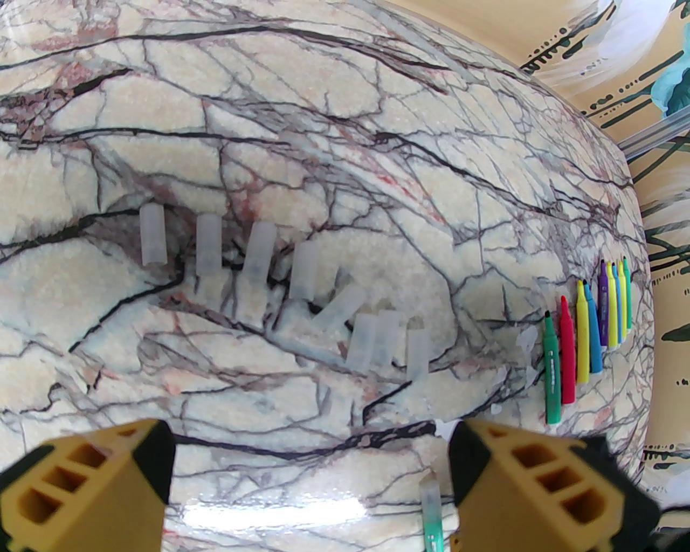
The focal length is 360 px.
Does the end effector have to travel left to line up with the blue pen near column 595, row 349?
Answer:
nope
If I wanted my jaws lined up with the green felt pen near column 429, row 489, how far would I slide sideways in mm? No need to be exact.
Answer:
97 to the right
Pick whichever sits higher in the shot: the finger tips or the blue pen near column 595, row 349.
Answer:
the blue pen near column 595, row 349
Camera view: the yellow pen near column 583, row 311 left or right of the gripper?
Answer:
right
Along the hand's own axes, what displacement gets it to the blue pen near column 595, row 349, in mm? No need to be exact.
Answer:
349 to the right; 150 down; 157 forward
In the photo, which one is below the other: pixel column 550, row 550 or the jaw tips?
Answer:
pixel column 550, row 550
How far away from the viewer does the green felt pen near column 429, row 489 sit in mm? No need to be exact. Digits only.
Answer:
223
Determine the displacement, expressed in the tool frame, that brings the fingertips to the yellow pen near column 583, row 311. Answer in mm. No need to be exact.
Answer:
318 to the right; 107 down; 180 forward
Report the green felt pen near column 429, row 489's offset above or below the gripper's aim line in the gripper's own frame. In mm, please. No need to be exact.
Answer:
173 down
